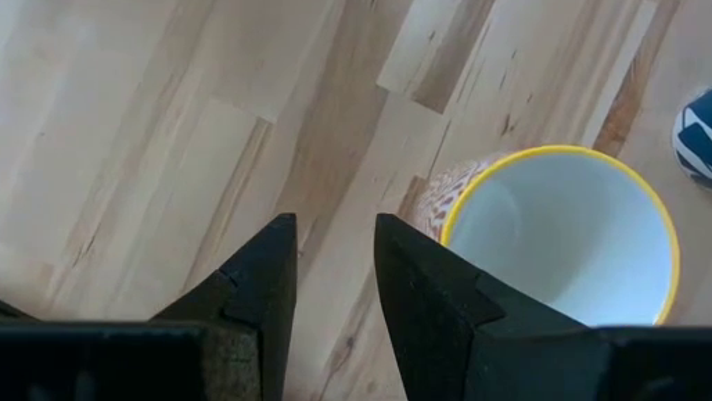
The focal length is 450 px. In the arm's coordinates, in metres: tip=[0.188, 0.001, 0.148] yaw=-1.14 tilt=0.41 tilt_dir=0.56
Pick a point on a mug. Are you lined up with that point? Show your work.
Mug: pixel (545, 212)
Going straight down, the gripper lands at: (333, 205)
Error right in the image ≈ 0.125 m
Error up in the image ≈ -0.004 m
Image right, in the arm's axes = (cos(yaw), sin(yaw)) = (cos(-1.14), sin(-1.14)) = (0.418, -0.909)
Image up, in the arm's axes = (-sin(yaw), cos(yaw)) = (0.909, 0.418)
Move = error right * image right + error up * image up = 0.125 * (0.418, -0.909) + (-0.004) * (0.909, 0.418) = (0.049, -0.115) m
Goal = tip + move = (0.188, 0.001) + (0.049, -0.115) = (0.237, -0.114) m
Distance to move = sqrt(0.049^2 + (-0.115)^2) = 0.125 m
Lined up (within 0.02 m)? 0.125 >= 0.02, so no
